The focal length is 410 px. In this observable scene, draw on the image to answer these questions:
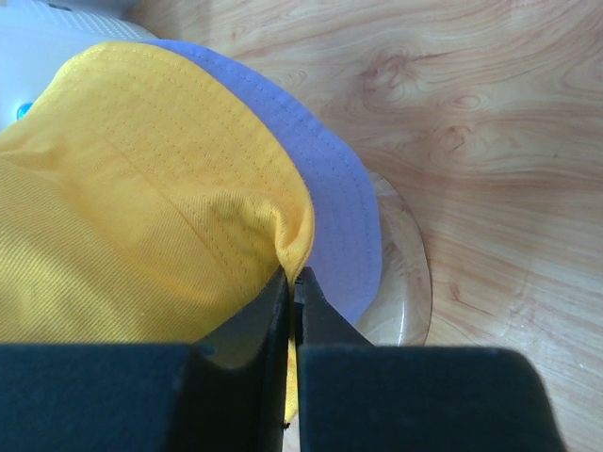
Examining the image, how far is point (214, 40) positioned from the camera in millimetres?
393

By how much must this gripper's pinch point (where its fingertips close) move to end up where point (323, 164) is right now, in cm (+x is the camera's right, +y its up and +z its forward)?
(1.0, 4.1, 0.0)

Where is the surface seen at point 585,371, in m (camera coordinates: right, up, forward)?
(0.113, -0.058, 0.156)

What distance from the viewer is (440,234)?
20.5 centimetres

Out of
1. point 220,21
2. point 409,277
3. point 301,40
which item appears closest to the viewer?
point 409,277

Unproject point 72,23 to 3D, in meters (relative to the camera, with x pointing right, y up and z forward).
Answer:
(-0.278, 0.246, 0.492)

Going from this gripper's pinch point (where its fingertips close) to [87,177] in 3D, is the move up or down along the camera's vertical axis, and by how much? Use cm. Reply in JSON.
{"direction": "up", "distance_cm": 3.4}

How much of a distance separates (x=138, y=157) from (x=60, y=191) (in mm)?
26

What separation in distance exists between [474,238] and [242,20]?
0.901 ft

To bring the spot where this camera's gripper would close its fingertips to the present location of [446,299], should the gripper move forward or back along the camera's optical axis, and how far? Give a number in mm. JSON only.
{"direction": "forward", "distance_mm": 56}

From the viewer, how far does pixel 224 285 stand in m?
0.119

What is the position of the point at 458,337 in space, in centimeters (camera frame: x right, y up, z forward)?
(7.9, -5.6, 20.2)

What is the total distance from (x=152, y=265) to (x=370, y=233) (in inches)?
3.19

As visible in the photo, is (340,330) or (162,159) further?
(162,159)

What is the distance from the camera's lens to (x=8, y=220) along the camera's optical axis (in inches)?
4.11

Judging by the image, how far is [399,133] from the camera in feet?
0.725

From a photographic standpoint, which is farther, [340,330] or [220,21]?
[220,21]

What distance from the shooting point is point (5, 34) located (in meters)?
0.430

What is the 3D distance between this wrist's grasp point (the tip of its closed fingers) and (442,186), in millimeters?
98

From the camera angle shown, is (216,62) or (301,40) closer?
(216,62)

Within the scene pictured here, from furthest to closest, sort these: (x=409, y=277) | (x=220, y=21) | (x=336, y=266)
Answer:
(x=220, y=21) > (x=409, y=277) > (x=336, y=266)

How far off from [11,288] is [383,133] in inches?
7.42

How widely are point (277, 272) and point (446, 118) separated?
123 millimetres

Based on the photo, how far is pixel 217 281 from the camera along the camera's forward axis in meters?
0.119

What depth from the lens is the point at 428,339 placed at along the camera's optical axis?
21.7cm

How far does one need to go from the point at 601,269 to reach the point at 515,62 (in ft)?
0.299

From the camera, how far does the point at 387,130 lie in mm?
228
